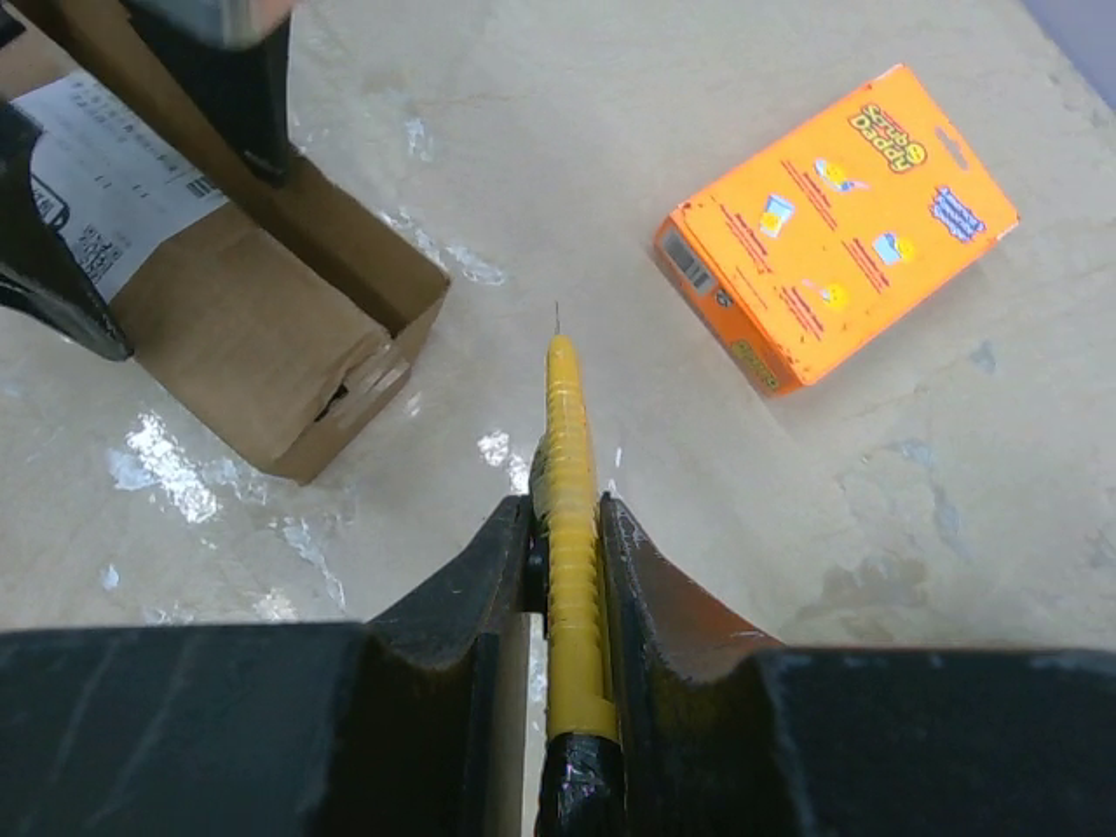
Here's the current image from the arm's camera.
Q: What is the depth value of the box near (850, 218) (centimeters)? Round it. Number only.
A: 33
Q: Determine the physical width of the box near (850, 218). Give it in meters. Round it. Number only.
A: 0.10
